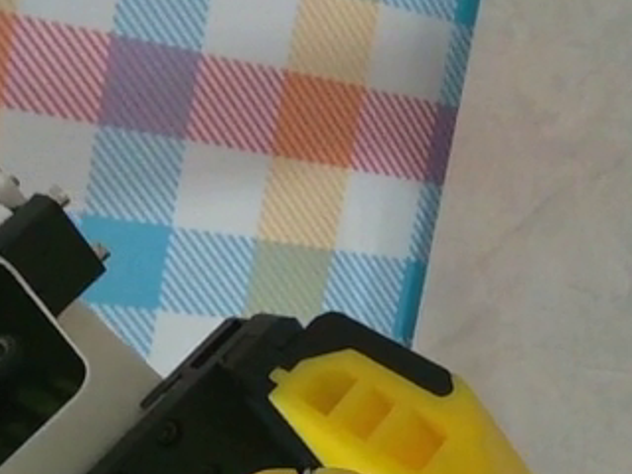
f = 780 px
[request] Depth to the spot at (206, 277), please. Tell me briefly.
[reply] That's 79.3 centimetres.
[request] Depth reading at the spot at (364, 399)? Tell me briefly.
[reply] 15.9 centimetres.
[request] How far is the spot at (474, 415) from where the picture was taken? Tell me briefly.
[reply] Close to 15.0 centimetres.
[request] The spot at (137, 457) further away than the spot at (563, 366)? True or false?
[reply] False
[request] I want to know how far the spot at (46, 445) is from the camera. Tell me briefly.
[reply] Maybe 18.7 centimetres.
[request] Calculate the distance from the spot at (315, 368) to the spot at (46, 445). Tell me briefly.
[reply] About 7.1 centimetres.
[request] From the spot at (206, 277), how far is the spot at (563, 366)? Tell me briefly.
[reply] Straight line: 37.3 centimetres.
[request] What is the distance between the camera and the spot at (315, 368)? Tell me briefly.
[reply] The camera is 16.8 centimetres from the spot at (315, 368).
